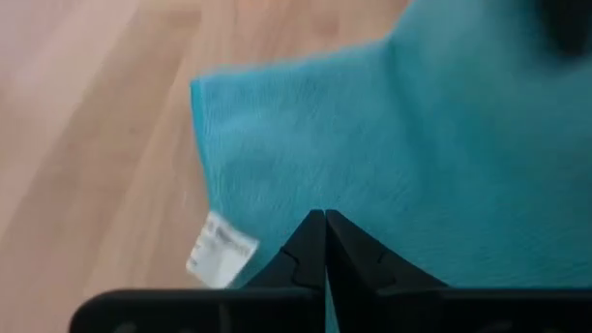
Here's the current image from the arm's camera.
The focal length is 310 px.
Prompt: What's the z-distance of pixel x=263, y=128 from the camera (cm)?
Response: approx. 15.3 centimetres

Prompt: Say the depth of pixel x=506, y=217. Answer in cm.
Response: approx. 12.4 centimetres

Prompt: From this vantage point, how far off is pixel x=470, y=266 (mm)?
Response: approx. 118 millimetres

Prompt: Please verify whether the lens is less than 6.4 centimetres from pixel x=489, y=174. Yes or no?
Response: no

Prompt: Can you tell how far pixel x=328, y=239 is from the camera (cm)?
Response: approx. 8.5 centimetres

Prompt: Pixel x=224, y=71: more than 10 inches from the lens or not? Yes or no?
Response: no

